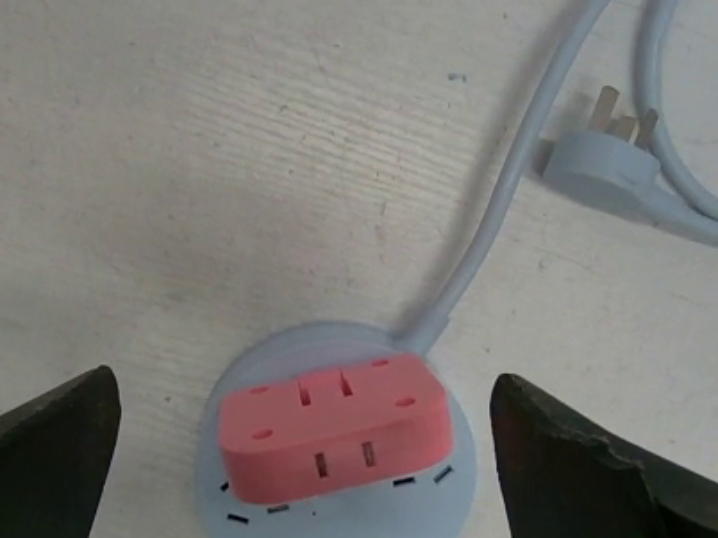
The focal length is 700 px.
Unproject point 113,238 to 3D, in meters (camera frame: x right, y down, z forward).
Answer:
(-0.088, -0.011, 0.249)

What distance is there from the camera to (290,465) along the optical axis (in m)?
0.178

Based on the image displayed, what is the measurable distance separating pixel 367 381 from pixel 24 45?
16.3 centimetres

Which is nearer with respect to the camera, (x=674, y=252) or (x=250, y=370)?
(x=250, y=370)

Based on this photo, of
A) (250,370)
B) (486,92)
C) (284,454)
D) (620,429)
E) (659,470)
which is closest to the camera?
(659,470)

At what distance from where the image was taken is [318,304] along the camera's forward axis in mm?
262

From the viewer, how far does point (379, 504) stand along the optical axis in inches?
9.62

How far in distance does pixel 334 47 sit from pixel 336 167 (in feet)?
0.137

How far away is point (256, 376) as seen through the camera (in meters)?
0.235

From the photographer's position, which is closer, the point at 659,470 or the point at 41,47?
the point at 659,470

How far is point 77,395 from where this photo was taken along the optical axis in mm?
127

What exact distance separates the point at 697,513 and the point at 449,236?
0.193 meters

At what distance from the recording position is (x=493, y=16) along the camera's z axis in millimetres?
259

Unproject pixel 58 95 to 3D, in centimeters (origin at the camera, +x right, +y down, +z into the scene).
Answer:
(-10.4, -6.0, 24.2)

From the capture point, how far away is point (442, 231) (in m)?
0.266

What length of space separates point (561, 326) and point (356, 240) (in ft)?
0.290

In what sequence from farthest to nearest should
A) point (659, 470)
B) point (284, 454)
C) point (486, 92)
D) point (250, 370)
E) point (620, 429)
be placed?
1. point (620, 429)
2. point (486, 92)
3. point (250, 370)
4. point (284, 454)
5. point (659, 470)

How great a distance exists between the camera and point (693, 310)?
0.283m

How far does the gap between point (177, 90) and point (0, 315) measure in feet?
0.338

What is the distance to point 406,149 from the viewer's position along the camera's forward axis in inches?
10.26

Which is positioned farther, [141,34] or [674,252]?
[674,252]

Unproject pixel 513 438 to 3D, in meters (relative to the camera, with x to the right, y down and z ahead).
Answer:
(0.030, 0.033, 0.135)

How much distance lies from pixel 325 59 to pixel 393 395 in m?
0.125
